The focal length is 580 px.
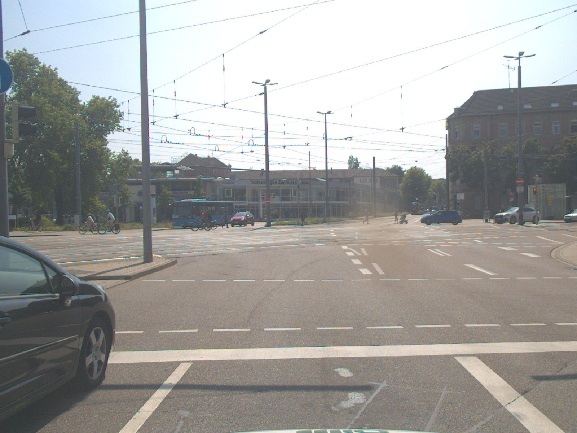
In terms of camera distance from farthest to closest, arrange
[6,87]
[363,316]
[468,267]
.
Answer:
[468,267]
[6,87]
[363,316]

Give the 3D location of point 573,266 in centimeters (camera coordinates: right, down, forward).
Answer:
(858, 144, 1718)

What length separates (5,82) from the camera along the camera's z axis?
945 centimetres

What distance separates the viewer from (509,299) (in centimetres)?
1056

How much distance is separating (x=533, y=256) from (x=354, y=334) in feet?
50.9

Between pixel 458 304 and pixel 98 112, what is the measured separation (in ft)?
256

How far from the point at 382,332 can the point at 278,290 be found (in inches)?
176

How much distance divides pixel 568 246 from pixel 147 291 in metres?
19.2

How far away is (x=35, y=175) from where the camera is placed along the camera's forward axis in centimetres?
6769

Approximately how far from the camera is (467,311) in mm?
9052

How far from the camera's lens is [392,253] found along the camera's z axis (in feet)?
71.5

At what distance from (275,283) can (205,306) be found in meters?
3.86

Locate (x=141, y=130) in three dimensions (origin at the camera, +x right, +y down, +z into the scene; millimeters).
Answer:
(-4183, -2335, 16724)

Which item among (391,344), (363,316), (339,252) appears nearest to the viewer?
(391,344)

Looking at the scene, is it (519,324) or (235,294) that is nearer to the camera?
(519,324)

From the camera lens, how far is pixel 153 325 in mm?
8212

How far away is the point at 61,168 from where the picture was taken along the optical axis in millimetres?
69954

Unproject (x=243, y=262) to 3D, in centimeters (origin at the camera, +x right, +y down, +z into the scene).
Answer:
(-142, 138, 1844)

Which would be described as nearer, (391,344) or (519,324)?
(391,344)

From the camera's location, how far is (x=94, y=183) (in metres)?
75.0

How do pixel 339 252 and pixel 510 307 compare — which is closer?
pixel 510 307

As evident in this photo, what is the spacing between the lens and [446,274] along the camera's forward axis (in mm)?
14950

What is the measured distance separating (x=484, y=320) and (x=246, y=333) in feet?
11.6
